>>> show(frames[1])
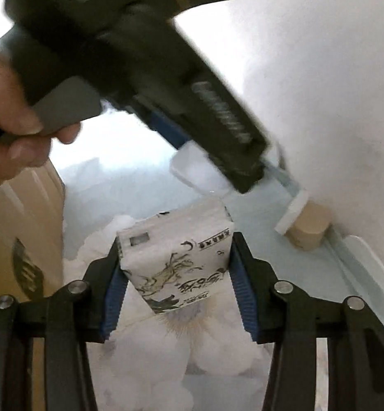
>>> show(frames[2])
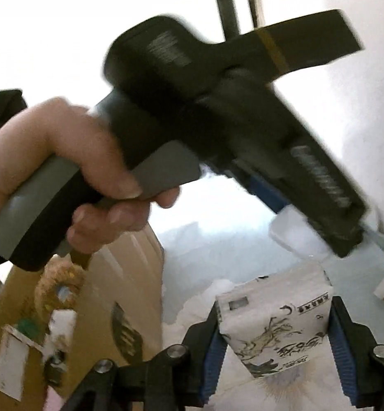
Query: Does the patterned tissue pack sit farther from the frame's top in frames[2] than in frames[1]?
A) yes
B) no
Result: A
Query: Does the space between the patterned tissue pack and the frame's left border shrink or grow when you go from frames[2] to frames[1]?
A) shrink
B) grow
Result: A
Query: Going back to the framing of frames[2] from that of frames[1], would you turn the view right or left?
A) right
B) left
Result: B
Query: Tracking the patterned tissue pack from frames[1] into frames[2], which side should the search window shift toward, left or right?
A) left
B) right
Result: B
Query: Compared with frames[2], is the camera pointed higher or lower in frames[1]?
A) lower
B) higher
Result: A
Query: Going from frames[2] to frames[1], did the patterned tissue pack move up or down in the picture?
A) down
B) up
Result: B
